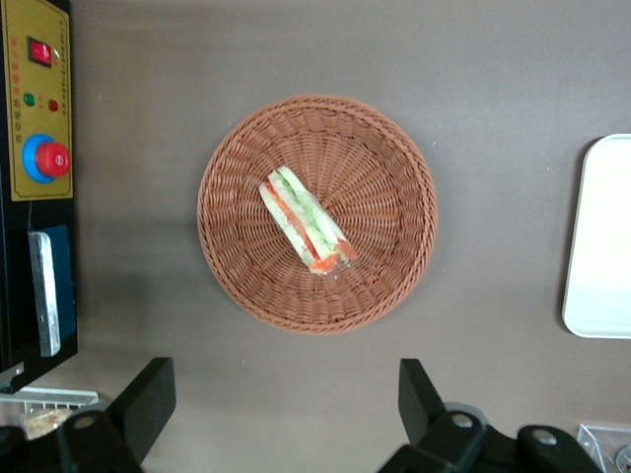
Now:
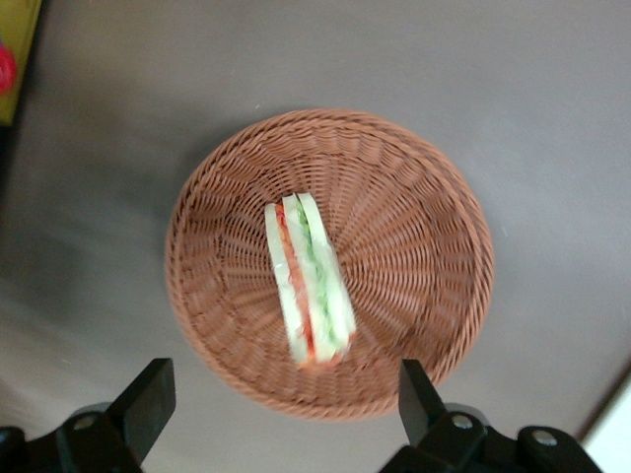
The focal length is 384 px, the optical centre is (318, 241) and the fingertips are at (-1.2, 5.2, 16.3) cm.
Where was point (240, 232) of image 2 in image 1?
[248, 214]
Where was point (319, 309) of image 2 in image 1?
[311, 229]
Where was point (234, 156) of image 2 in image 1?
[224, 157]
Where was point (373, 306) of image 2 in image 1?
[361, 232]
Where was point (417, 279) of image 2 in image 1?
[384, 200]
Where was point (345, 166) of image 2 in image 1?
[302, 139]
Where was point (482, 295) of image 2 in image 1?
[428, 188]
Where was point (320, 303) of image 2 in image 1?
[312, 224]
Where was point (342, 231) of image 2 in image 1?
[317, 184]
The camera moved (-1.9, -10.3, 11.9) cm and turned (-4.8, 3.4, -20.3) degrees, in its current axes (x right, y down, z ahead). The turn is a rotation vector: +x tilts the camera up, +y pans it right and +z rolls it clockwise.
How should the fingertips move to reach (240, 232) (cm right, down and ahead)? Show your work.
Same point in image 1: (248, 214)
Lens distortion: small
Without the rotation = (248, 214) rotated by (4.8, -3.4, 20.3) degrees = (243, 154)
Parallax in y = 154 - 232 = -78 px
Pixels from centre = 154 - 241 = -87 px
Depth = (focal length * move down - pixels from centre * move ahead) / parallax = (384 * (-10.3) - (-87) * 11.9) / (-78) = (-3955.2 - (-1035.3)) / (-78) = -2919.9 / (-78) = 37.4 cm
Right of the camera = (x - centre x) * depth / focal length = (240 - 318) * 37.4 / 384 = -7.6 cm
Down from the camera = (y - centre y) * depth / focal length = (232 - 241) * 37.4 / 384 = -0.9 cm
From the fingertips = (right, down, depth) - fingertips = (-7.6, -0.9, 37.4) - (-1.2, 5.2, 16.3) = (-6.4, -6.1, 21.1) cm
Between the fingers? no
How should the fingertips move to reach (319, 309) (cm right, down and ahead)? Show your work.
Same point in image 1: (311, 229)
Lens distortion: small
Without the rotation = (311, 229) rotated by (4.8, -3.4, 20.3) degrees = (299, 192)
Parallax in y = 192 - 309 = -117 px
Pixels from centre = 192 - 241 = -49 px
Depth = (focal length * move down - pixels from centre * move ahead) / parallax = (384 * (-10.3) - (-49) * 11.9) / (-117) = (-3955.2 - (-583.1)) / (-117) = -3372.1 / (-117) = 28.8 cm
Right of the camera = (x - centre x) * depth / focal length = (319 - 318) * 28.8 / 384 = 0.1 cm
Down from the camera = (y - centre y) * depth / focal length = (309 - 241) * 28.8 / 384 = 5.1 cm
From the fingertips = (right, down, depth) - fingertips = (0.1, 5.1, 28.8) - (-1.2, 5.2, 16.3) = (1.3, -0.1, 12.5) cm
Between the fingers? no
